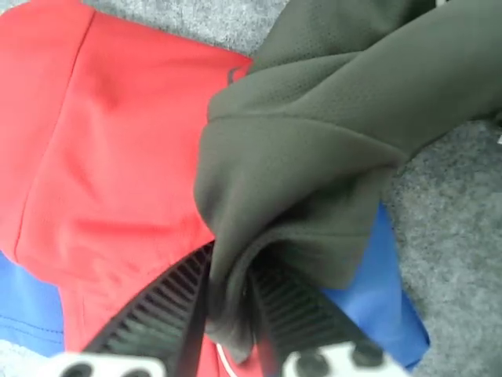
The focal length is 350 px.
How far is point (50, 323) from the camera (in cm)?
20.1
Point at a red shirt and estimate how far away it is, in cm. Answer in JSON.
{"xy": [105, 94], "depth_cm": 14.6}
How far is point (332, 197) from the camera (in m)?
0.12
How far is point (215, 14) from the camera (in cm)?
17.1
